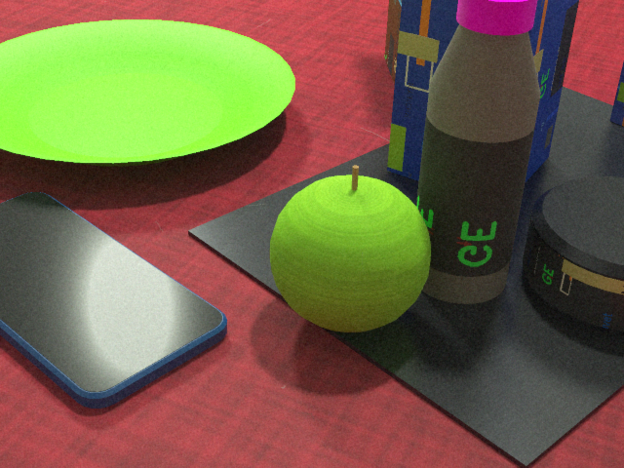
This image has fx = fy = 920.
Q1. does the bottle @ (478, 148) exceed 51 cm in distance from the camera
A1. No.

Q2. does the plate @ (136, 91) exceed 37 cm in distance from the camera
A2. Yes.

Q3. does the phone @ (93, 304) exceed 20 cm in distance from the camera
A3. Yes.

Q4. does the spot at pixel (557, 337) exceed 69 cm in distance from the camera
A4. No.

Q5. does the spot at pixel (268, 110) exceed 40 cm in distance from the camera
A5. Yes.

